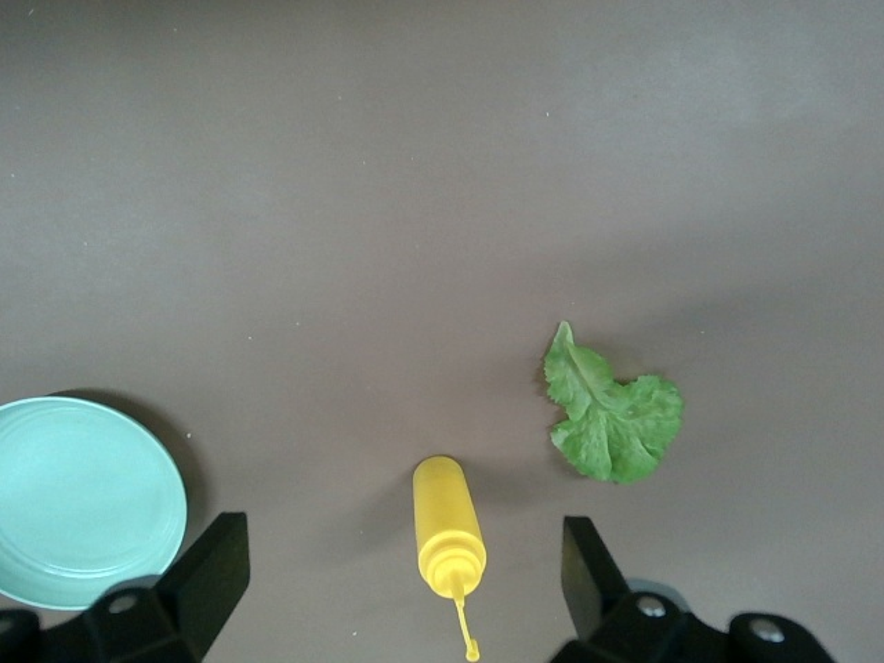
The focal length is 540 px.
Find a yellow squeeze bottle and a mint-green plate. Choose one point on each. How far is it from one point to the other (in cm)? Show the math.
Yellow squeeze bottle: pixel (452, 558), depth ≈ 35.9 cm
Mint-green plate: pixel (93, 503), depth ≈ 47.2 cm
Difference across the image ≈ 31.9 cm
Depth difference = 47.2 − 35.9 = 11.3 cm
Distance = √(difference across the image² + depth difference²) = √(31.9² + 11.3²) = 33.8 cm
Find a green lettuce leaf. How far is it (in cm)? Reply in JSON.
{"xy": [618, 428], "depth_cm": 49.8}
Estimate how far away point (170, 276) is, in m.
0.446
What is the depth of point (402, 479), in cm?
50.1
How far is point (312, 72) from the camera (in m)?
0.424
